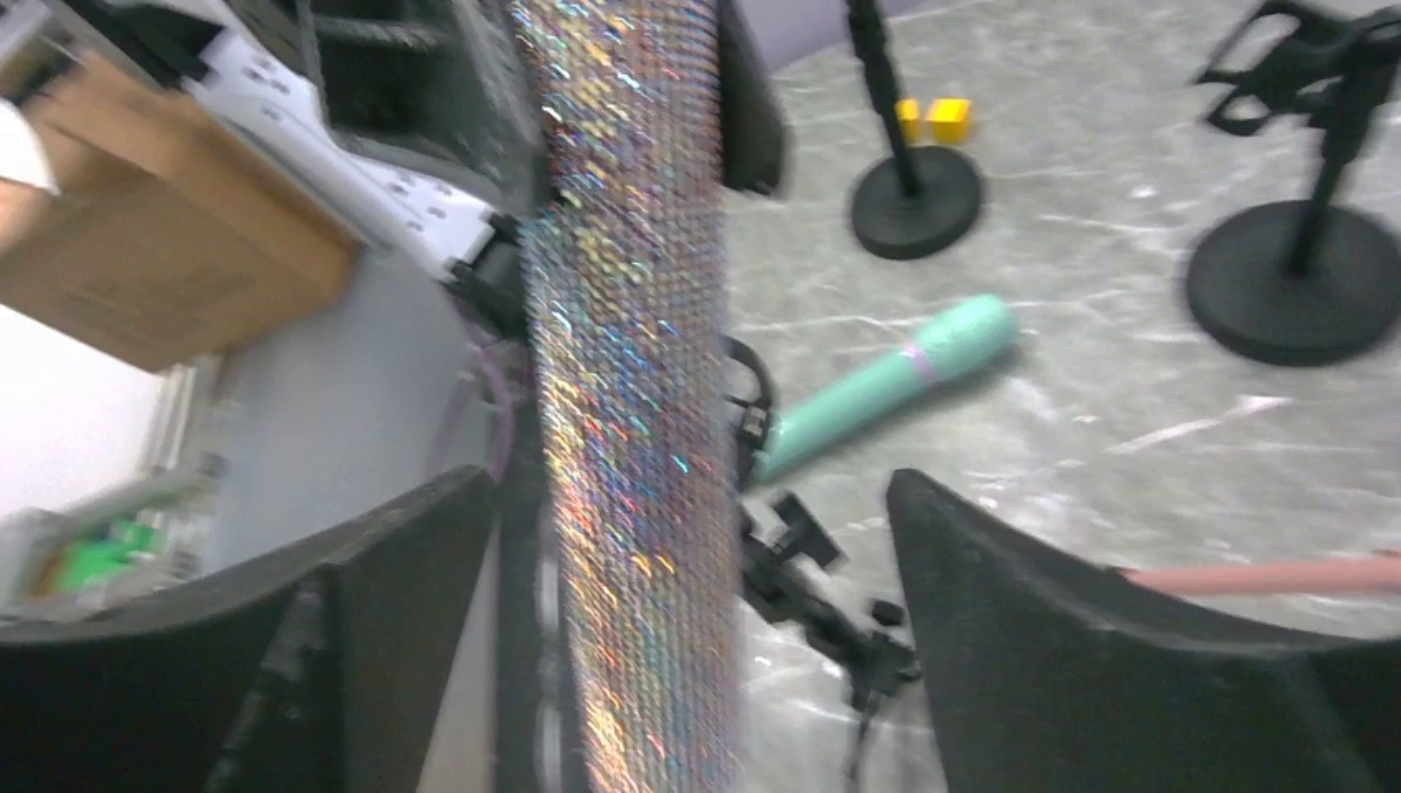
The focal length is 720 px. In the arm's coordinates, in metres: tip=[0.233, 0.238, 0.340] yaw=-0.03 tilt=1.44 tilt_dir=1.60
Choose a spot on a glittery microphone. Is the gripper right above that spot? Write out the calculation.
Glittery microphone: at (625, 251)
Going straight down, the gripper lands at: (685, 483)
Gap right in the image ≈ 0.010 m, after correcting for the viewing angle (in raw pixels, the point is left of the landing spot)
Gap up in the image ≈ 0.018 m
Image right, in the arm's axes = (cos(yaw), sin(yaw)) = (cos(-0.03), sin(-0.03)) = (1.000, -0.030)
Image up, in the arm's axes = (-sin(yaw), cos(yaw)) = (0.030, 1.000)
Move = gap right × image right + gap up × image up = 0.010 × (1.000, -0.030) + 0.018 × (0.030, 1.000) = (0.011, 0.018) m
New position = tip + move = (0.233, 0.238) + (0.011, 0.018) = (0.244, 0.256) m
Length of the move = √(0.011² + 0.018²) = 0.021 m
Lined up (within 0.02 m)? 0.021 ≥ 0.02, so no
